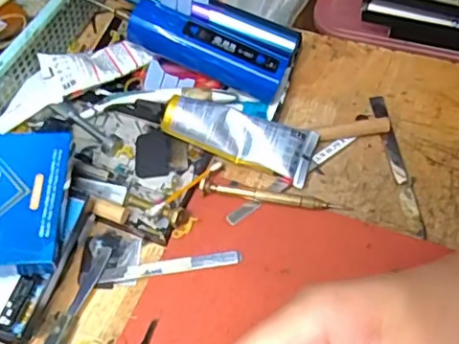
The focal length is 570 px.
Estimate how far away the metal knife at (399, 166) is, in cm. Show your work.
Edge pixels: (376, 96), (419, 236)
Real size parallel to the image plane ≈ 11.3 cm
Size in the image = √((419 − 376)² + (236 − 96)²) = 146 px
Depth = focal length × real size / size in the image = 570 × 11.3 / 146 = 44.1 cm
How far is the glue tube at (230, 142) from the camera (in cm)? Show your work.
Edge pixels: (162, 115), (311, 161)
Real size parallel to the image plane ≈ 12.1 cm
Size in the image = √((311 − 162)² + (161 − 115)²) = 156 px
Depth = focal length × real size / size in the image = 570 × 12.1 / 156 = 44.2 cm
